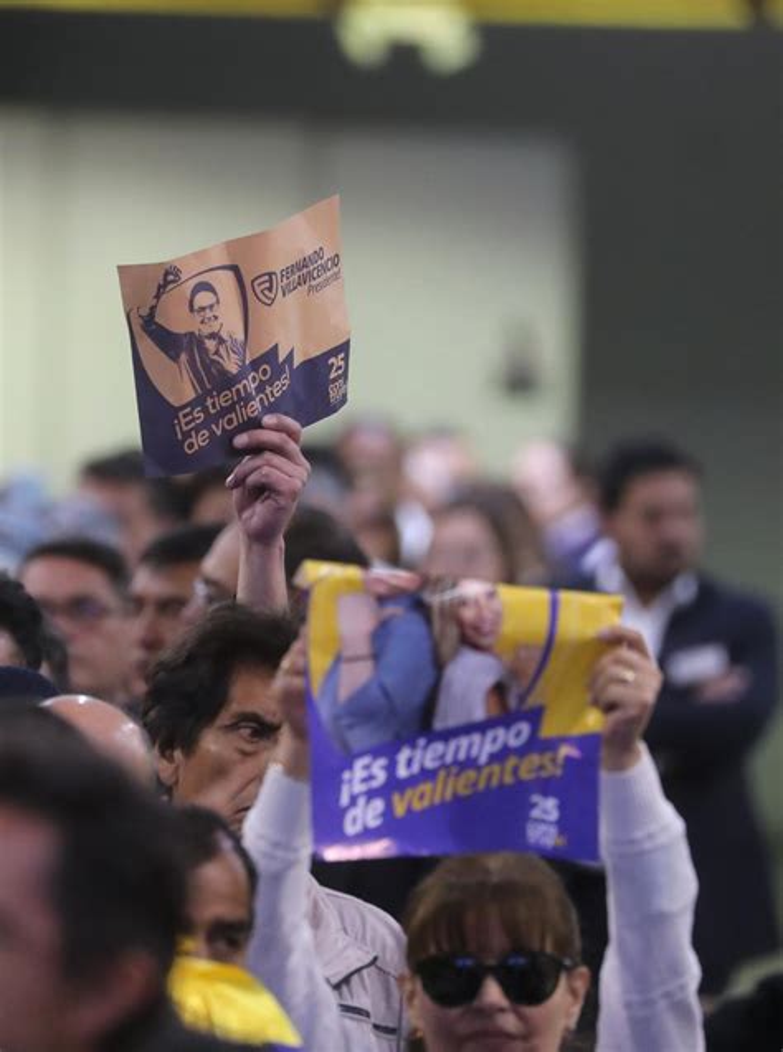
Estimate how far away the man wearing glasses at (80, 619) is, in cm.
1256.2
